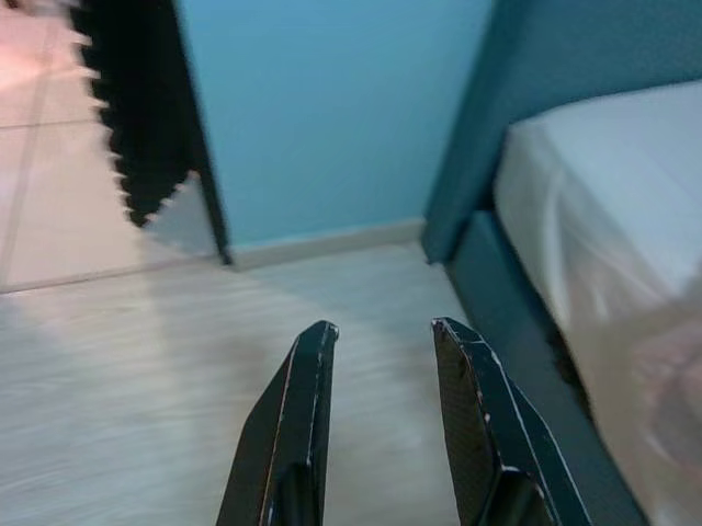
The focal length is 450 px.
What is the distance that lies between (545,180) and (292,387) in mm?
609

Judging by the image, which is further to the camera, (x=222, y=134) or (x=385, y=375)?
(x=385, y=375)

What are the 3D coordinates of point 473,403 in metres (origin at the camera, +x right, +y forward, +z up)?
(0.021, 0.078, -0.025)

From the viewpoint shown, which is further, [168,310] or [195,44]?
[168,310]

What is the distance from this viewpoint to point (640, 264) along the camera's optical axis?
488 millimetres

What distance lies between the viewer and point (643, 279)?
0.483 m

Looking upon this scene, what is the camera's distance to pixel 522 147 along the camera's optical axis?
650 mm

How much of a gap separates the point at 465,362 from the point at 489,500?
2.5 cm

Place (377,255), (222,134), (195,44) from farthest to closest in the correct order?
(377,255)
(222,134)
(195,44)

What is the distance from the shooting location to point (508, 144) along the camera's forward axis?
0.682m

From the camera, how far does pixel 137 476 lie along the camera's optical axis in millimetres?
741

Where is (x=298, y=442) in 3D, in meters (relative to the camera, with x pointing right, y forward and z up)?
(-0.009, 0.068, -0.028)

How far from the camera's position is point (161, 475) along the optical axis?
0.742m

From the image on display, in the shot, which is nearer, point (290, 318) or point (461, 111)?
point (461, 111)

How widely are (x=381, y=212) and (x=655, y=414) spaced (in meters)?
0.576

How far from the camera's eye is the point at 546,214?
0.608 m

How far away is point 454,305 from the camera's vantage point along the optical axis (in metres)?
0.914

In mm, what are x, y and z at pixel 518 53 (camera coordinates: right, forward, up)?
(211, 576, 273)

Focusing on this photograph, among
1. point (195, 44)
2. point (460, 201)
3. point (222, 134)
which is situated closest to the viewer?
point (195, 44)

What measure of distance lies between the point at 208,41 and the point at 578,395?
66.4 centimetres

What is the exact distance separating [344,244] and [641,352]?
58.5cm

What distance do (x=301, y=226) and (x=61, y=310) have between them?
49.0cm

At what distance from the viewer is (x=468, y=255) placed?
2.805 ft
